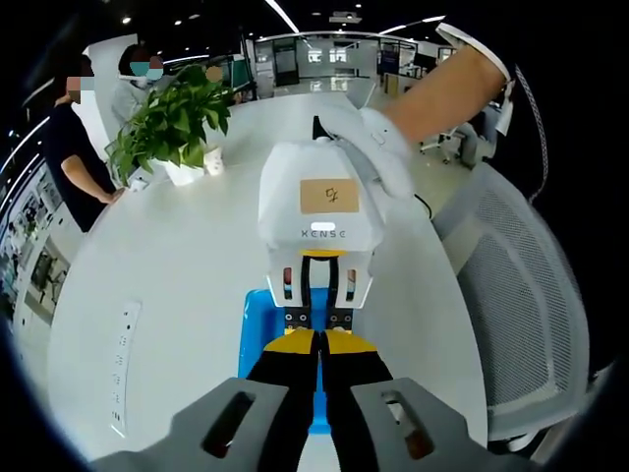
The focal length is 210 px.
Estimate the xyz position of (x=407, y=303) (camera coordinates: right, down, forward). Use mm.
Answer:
(128, 94, 270)

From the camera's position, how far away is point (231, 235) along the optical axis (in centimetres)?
37.7

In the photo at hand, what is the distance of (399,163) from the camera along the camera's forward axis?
3.42 inches

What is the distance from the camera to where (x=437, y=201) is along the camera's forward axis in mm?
1489

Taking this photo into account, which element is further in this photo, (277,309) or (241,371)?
(277,309)

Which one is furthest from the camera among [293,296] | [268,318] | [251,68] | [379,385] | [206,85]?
[251,68]

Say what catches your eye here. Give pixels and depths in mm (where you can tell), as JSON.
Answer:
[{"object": "potted plant", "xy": [172, 118], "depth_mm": 326}, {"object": "mesh chair", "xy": [521, 296]}, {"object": "white power strip", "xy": [121, 369]}, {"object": "blue container", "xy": [257, 325], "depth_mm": 242}]

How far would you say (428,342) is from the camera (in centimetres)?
22.8

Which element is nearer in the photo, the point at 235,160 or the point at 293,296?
the point at 293,296

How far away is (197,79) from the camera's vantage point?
35.6 centimetres

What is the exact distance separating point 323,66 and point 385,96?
1.939m

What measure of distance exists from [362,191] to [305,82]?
6.047 metres

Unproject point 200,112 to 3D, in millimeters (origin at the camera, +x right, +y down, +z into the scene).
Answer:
(-299, -320, 396)

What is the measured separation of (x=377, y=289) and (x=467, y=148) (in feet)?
7.897

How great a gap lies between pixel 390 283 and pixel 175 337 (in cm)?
34.7

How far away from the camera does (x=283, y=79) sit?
4.333 m

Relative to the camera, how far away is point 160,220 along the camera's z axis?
427mm

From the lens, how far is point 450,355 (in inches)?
8.23
